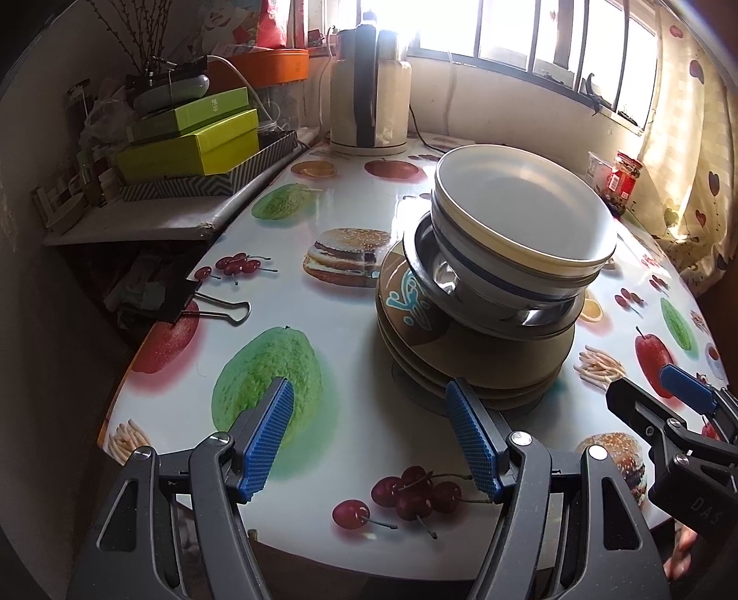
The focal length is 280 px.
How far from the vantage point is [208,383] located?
170mm

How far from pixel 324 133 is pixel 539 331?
2.232 feet

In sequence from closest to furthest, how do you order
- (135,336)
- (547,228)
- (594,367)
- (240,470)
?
(240,470), (547,228), (594,367), (135,336)

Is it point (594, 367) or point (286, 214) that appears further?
point (286, 214)

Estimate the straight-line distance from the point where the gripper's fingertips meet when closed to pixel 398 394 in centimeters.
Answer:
4.9

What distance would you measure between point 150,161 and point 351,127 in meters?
0.352

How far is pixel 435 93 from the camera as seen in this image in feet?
1.701

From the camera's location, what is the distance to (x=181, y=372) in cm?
17.3

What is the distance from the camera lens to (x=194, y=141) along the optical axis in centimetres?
28.7

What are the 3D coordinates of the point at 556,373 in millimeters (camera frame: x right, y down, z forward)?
(129, 43, 159)

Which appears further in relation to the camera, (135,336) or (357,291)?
(135,336)

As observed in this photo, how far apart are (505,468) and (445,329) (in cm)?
11.1

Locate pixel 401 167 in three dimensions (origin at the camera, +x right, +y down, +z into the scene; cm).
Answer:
(5.4, -22.1, 40.0)

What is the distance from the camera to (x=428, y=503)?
0.415ft

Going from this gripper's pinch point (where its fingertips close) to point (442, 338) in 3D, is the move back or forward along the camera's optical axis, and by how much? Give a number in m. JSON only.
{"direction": "forward", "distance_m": 0.034}

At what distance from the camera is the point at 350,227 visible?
28.6cm

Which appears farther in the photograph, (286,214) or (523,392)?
(286,214)

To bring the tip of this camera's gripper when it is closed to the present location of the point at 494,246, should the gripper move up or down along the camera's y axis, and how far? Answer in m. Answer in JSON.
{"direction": "up", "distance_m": 0.062}

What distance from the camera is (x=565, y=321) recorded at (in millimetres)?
135

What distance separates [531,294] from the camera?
0.382 ft

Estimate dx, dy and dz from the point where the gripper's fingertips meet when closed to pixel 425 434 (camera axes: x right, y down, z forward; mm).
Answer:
(34, 39, 24)

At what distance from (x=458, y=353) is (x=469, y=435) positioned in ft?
0.246

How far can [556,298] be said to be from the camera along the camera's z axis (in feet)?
0.381

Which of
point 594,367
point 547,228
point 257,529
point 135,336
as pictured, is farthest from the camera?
point 135,336

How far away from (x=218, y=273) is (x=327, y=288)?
11.0cm

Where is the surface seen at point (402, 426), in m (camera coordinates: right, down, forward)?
(0.021, 0.069, 0.158)

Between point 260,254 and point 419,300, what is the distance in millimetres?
163
